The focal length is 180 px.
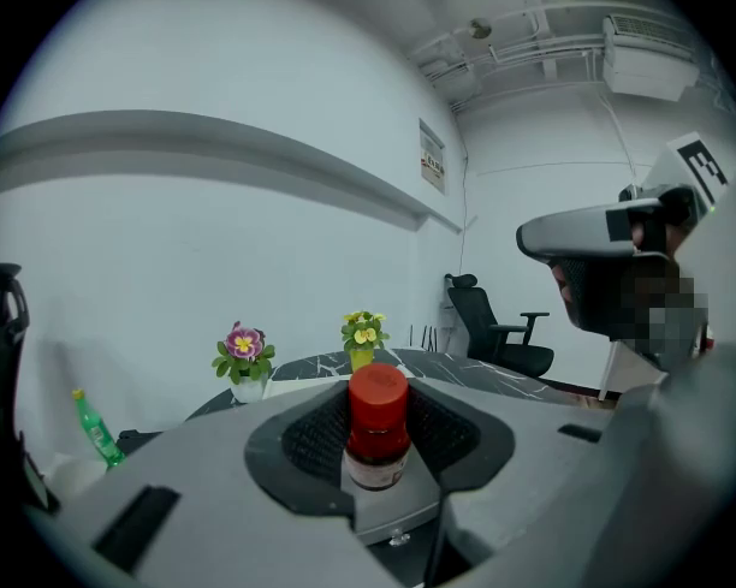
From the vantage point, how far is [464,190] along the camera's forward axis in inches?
66.40

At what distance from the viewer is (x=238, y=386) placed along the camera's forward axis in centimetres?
28.1

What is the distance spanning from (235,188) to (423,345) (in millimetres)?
1594

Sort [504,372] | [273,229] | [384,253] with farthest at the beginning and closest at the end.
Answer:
[384,253] → [273,229] → [504,372]

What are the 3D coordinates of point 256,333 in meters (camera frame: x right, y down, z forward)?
(-0.212, 0.076, 0.314)

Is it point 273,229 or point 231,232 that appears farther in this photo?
point 273,229

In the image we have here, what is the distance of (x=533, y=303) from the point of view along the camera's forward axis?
134.5 cm

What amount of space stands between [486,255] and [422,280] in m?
0.862

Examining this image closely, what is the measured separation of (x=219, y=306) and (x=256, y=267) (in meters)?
0.207

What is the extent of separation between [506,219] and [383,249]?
1380mm

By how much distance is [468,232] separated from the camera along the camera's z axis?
173.4cm

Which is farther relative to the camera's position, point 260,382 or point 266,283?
point 266,283

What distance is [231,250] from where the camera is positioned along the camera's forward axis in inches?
23.24

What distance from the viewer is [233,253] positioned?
59.7 cm

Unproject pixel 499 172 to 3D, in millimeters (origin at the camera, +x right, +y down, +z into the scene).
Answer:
(1358, -1268, 1417)

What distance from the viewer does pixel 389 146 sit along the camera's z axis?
2.856 ft

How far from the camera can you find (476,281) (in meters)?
1.599
